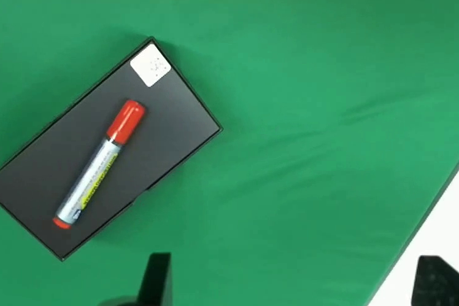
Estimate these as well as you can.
Relative to the camera, the box sits at a depth of 40.4 cm.
Relative to the camera, the marker sits at a depth of 38.2 cm.
The span of the box from edge to edge is 9.7 cm.
In the real world, the longest dimension of the box is about 19.9 cm.
A straight line from the marker at pixel (131, 114) to the box at pixel (29, 185) would be 11.4 cm long.
